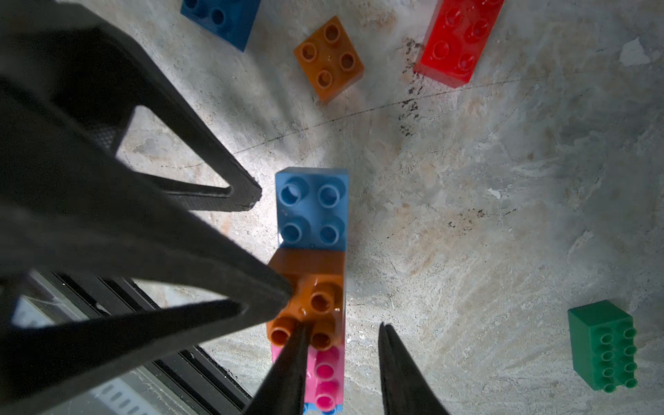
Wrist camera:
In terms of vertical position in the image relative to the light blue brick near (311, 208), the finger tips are further down.
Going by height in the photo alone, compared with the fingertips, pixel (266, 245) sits higher.
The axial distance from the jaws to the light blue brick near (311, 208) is 2.5cm.
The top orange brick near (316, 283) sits 8.7cm from the camera.
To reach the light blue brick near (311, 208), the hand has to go left.
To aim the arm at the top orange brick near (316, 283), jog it 0.8cm to the left and 2.5cm up.
